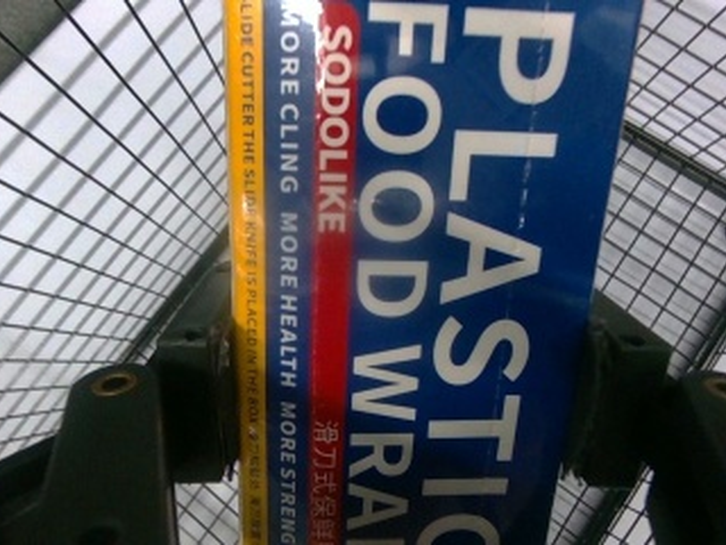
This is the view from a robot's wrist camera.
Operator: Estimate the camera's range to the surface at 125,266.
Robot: 7.2 inches
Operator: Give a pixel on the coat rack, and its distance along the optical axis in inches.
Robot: coat rack not found
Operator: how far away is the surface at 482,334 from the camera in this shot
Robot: 2.5 inches
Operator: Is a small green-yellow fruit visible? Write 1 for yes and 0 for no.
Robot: 0
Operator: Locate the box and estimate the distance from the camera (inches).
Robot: 493,228, 2.4 inches
